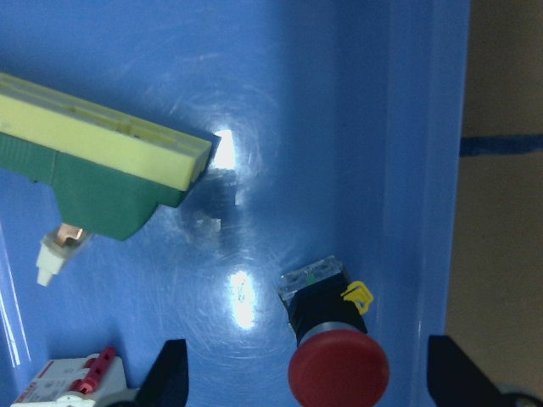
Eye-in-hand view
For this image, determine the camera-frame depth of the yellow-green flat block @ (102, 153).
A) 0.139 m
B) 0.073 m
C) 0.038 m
A
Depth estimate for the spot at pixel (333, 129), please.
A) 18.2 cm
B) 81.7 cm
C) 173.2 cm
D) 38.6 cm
A
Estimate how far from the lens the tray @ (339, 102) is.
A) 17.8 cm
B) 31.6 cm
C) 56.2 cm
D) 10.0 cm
A
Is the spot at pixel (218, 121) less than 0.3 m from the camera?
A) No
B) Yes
B
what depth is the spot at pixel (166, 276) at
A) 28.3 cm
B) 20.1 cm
B
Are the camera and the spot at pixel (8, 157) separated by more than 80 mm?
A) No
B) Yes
B
